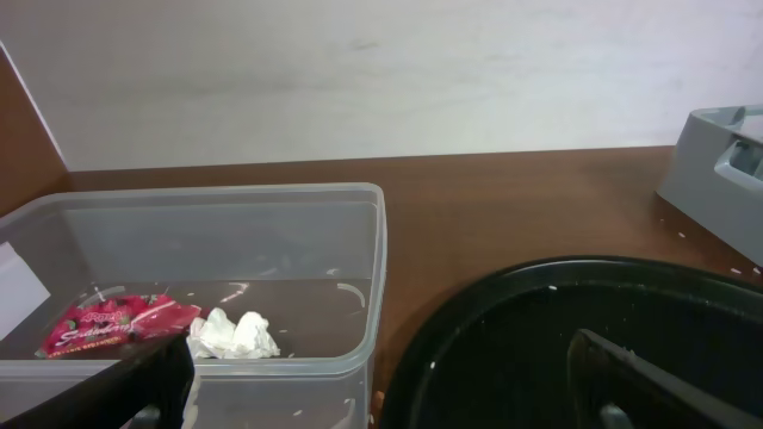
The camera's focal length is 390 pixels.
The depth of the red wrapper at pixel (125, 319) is 0.33 metres.
